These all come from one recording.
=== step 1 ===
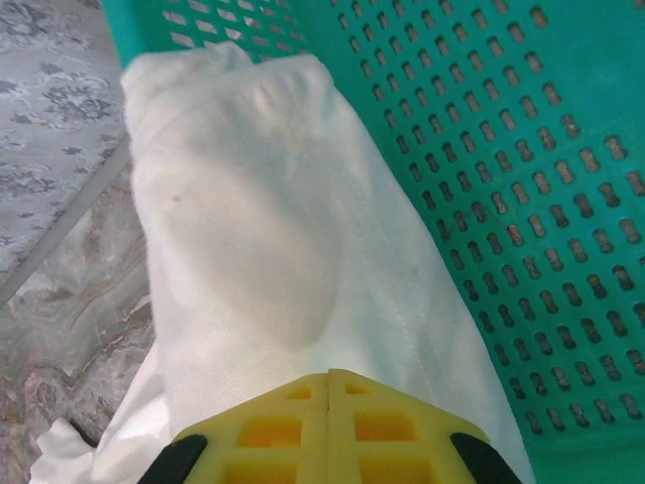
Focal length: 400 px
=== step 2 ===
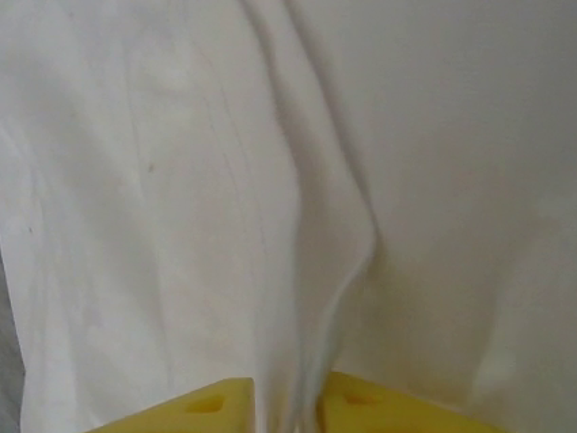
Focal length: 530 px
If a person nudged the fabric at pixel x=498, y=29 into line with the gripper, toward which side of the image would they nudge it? left
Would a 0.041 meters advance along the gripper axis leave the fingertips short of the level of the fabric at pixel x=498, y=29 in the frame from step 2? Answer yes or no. no
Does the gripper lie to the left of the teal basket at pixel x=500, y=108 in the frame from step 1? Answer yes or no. yes
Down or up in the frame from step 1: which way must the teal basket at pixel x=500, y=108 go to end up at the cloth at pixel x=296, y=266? down
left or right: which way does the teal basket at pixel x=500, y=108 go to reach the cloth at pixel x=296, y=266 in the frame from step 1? left
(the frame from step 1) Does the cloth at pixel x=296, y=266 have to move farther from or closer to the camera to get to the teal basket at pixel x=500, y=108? farther
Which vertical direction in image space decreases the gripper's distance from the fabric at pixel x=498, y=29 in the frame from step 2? up
